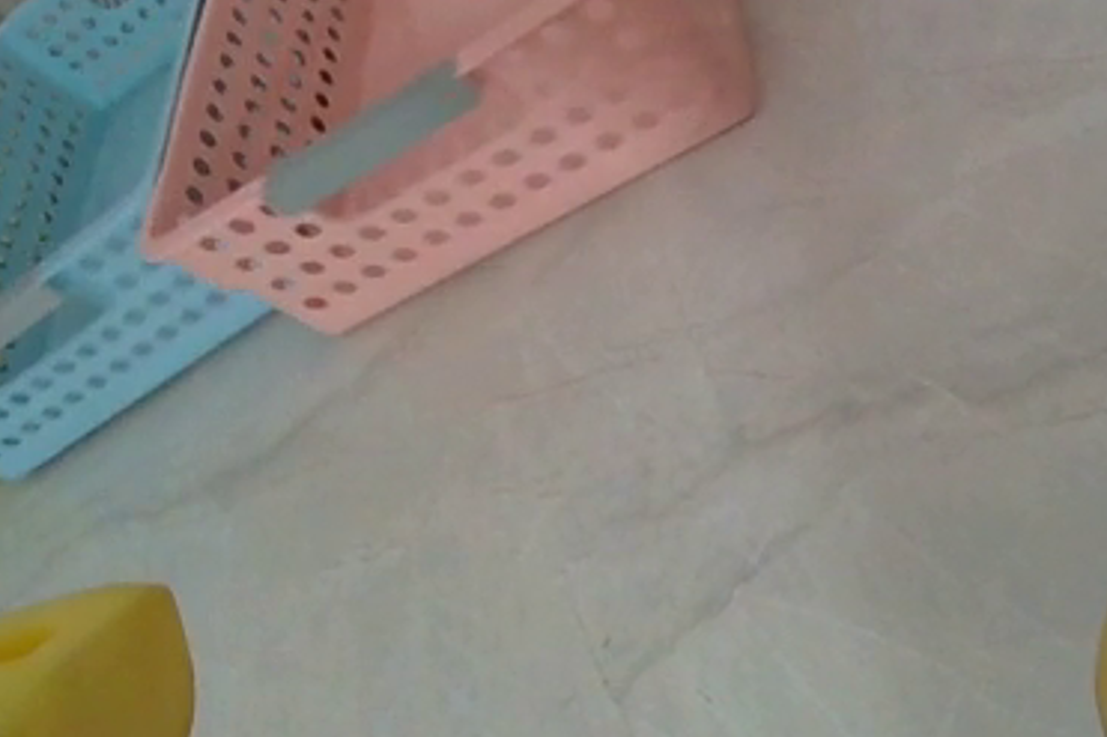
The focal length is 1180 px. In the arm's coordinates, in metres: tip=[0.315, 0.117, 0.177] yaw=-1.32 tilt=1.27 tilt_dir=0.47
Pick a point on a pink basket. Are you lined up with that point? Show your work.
Pink basket: at (571, 46)
Going straight down, the gripper lands: below the picture
Gap right in the picture ≈ -0.085 m
Gap up in the picture ≈ 0.218 m
Picture right, in the arm's axes = (cos(yaw), sin(yaw)) = (cos(-1.32), sin(-1.32)) = (0.248, -0.969)
Picture up, in the arm's axes = (-sin(yaw), cos(yaw)) = (0.969, 0.248)
Move = gap right × picture right + gap up × picture up = -0.085 × (0.248, -0.969) + 0.218 × (0.969, 0.248) = (0.190, 0.136) m
Goal = tip + move = (0.315, 0.117) + (0.190, 0.136) = (0.505, 0.253) m
Length of the move = √(0.190² + 0.136²) = 0.234 m
Lined up (within 0.02 m)? 0.234 ≥ 0.02, so no
